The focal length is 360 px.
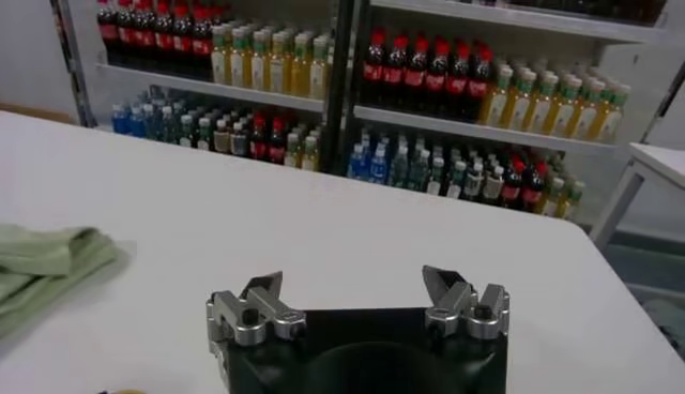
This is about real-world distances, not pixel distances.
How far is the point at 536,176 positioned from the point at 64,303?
1.33 meters

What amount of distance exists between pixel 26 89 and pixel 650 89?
119.77 inches

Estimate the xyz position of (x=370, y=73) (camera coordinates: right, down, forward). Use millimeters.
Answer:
(82, -432, 1199)

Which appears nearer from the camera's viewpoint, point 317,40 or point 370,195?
point 370,195

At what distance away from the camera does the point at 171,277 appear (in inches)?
13.79

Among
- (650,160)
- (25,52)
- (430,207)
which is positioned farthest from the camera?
(25,52)

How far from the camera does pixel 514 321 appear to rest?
0.35 m

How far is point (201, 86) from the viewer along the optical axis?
1.28 metres

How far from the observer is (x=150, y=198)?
46.4 cm

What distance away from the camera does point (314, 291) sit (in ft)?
1.17

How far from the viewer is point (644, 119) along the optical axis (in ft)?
3.53

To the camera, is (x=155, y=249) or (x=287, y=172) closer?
(x=155, y=249)

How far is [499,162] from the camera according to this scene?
135.3 centimetres

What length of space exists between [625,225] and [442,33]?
1.59 metres

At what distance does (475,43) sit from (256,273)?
1.30 meters

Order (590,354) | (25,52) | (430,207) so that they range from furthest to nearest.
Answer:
(25,52) → (430,207) → (590,354)

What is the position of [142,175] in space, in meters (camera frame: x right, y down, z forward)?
(-0.296, -0.038, 0.513)

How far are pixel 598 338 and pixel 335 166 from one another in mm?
1059

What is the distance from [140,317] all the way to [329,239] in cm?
21.0

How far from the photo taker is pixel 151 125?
1.39 m

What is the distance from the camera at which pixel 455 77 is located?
1.17 metres

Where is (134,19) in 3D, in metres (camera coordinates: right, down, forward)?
(-0.753, -0.642, 1.247)

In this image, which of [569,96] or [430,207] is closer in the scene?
[430,207]
